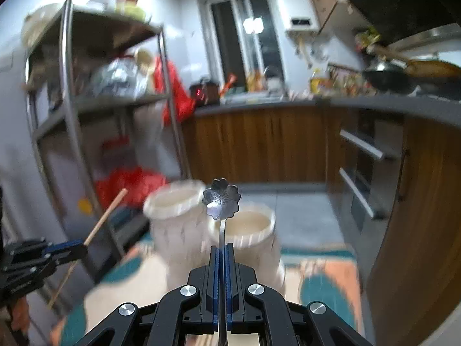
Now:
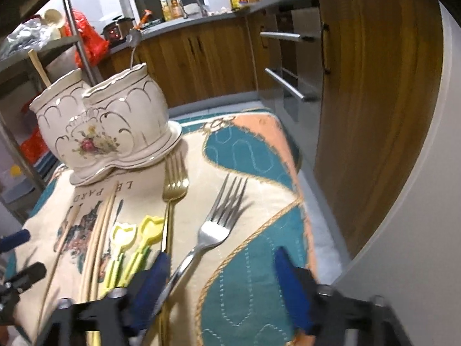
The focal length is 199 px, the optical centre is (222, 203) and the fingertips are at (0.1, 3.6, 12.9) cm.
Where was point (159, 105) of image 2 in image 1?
[279, 259]
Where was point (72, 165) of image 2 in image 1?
[174, 269]
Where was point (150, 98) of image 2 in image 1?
[273, 255]
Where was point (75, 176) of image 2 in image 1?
[171, 277]
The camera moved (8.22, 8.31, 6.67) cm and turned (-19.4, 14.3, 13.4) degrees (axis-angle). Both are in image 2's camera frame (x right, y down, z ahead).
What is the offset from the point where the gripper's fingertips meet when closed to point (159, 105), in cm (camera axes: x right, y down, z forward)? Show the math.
Match in image 1: (279, 259)
Lens distortion: too large to triangulate
Depth by eye ≈ 19.1 cm
Right of the camera ≈ -6.9 cm
Down from the camera ≈ -10.6 cm
From the fingertips = (right, down, depth) - fingertips = (-6.9, -10.6, 19.1) - (0.1, 3.6, 12.9) = (-7.0, -14.2, 6.2) cm
Between the fingers? no
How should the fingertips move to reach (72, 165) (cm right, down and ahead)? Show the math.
Match in image 1: (174, 269)
Lens distortion: too large to triangulate
Depth by eye ≈ 19.9 cm
Right of the camera ≈ -19.3 cm
Down from the camera ≈ -4.9 cm
From the fingertips = (right, down, depth) - fingertips = (-19.3, -4.9, 19.9) - (0.1, 3.6, 12.9) = (-19.4, -8.5, 7.0) cm
Between the fingers? no
